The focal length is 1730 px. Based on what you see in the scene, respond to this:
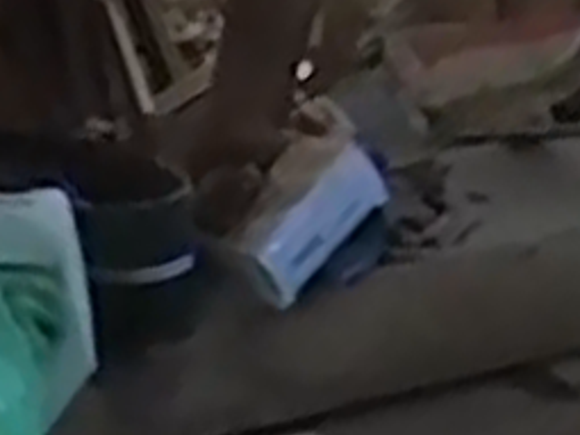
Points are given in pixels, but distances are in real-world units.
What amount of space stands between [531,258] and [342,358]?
195 mm

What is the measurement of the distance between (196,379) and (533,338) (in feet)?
1.13

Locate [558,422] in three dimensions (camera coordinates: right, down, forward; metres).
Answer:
(0.209, 0.160, 1.399)

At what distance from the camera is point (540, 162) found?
1.62 m

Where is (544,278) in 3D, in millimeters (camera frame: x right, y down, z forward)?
(201, 48, 1403)

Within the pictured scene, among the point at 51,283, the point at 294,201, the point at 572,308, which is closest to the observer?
the point at 51,283

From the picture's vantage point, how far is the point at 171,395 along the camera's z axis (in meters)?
1.24

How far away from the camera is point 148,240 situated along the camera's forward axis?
118.7 centimetres

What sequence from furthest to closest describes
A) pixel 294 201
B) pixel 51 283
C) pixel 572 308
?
pixel 572 308, pixel 294 201, pixel 51 283

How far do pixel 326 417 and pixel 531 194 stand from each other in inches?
13.77

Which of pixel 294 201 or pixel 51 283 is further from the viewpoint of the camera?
pixel 294 201

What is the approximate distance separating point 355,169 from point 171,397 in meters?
0.21

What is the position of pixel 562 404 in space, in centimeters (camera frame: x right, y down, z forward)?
(21.2, 14.5, 139.0)

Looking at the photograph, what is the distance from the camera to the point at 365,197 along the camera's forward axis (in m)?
1.21

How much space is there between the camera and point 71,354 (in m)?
0.94

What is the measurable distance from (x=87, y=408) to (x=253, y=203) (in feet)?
0.61

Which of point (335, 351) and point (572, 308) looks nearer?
point (335, 351)

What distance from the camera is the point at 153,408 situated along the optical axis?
48.56 inches

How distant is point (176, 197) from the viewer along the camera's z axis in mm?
1203

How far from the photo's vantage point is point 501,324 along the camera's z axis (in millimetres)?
1439

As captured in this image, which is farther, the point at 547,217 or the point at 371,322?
the point at 547,217

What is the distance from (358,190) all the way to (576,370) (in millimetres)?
277

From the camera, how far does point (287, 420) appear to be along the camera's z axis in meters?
1.28
